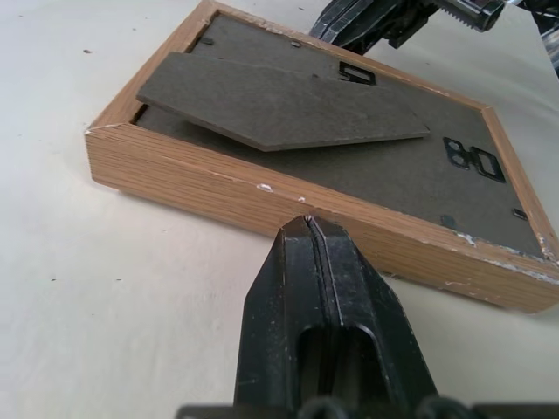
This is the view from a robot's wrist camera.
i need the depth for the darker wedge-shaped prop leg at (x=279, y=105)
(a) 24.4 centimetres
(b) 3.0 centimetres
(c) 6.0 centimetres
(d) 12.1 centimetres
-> d
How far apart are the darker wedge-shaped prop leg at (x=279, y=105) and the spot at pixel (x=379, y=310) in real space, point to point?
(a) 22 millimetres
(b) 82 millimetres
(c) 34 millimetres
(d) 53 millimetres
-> b
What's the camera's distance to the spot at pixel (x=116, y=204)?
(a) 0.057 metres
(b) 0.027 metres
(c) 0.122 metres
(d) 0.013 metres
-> c
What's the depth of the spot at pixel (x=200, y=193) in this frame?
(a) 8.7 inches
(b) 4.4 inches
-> b
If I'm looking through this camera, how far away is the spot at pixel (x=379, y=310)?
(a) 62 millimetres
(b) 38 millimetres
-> a
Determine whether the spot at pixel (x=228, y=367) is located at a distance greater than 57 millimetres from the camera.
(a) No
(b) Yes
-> b
